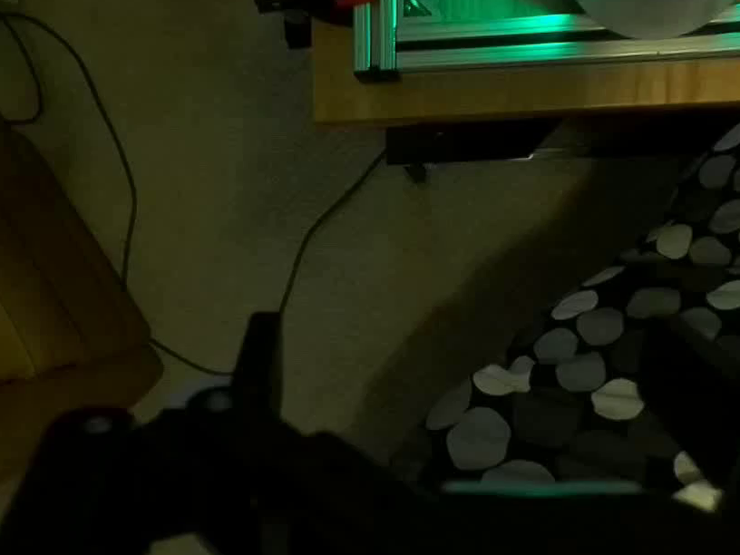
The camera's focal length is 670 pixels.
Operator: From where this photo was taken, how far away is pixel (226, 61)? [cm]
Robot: 141.9 cm
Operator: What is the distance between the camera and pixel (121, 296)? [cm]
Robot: 146.0 cm
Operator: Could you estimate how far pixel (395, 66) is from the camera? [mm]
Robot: 583 mm
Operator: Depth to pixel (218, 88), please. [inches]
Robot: 56.2 in
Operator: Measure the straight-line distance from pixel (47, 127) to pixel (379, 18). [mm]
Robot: 1194 mm
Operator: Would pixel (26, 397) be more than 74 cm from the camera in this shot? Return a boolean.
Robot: true
